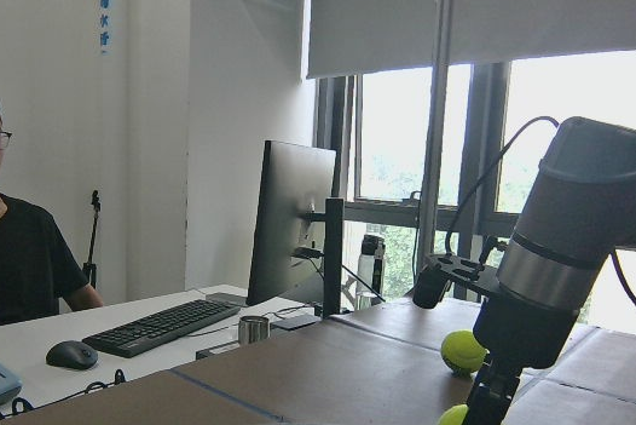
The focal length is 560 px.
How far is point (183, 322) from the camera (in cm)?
135.9
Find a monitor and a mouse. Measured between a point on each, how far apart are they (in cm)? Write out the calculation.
Monitor: pixel (296, 178), depth ≈ 118.3 cm
Mouse: pixel (68, 354), depth ≈ 110.1 cm
Difference in the image plane ≈ 57.5 cm
Depth difference = 118.3 − 110.1 = 8.2 cm
Total distance = √(difference in the image plane² + depth difference²) = √(57.5² + 8.2²) = 58.1 cm
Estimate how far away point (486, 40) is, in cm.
229.6
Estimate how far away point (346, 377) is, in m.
0.831
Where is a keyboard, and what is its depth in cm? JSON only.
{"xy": [134, 337], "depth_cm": 123.5}
